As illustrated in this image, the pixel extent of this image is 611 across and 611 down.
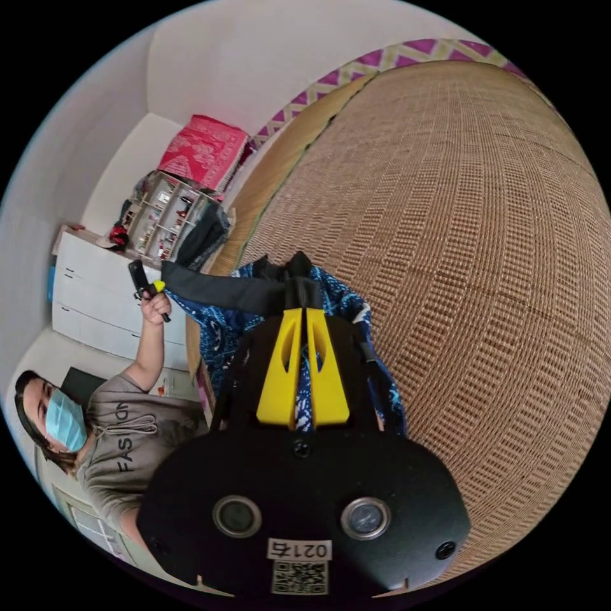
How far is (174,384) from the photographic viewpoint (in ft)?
7.768

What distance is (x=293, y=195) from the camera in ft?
1.860

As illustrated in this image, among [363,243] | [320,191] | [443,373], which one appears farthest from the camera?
[320,191]

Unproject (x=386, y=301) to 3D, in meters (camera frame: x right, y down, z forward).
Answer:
(0.110, -0.014, 0.239)

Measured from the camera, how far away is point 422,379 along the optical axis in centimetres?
17.8

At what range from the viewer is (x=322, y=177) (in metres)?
0.479

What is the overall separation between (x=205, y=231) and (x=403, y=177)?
1.058 meters

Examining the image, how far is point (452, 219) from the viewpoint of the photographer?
19.1 centimetres

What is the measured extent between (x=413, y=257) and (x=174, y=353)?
366.4cm

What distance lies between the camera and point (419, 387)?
177 mm

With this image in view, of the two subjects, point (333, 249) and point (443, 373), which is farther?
point (333, 249)

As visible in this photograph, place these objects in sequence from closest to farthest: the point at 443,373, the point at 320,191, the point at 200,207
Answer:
1. the point at 443,373
2. the point at 320,191
3. the point at 200,207

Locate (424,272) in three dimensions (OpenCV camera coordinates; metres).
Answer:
(0.155, -0.053, 0.209)

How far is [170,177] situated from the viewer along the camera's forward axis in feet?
6.388

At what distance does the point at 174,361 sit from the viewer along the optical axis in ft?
8.927

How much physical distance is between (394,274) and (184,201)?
3634 millimetres

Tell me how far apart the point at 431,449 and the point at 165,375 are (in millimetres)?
3554

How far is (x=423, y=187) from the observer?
0.234 metres

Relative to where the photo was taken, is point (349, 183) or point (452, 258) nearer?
point (452, 258)

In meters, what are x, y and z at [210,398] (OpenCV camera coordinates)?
(-0.362, 0.324, 0.569)

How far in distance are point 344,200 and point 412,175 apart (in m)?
0.163

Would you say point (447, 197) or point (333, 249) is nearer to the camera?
point (447, 197)
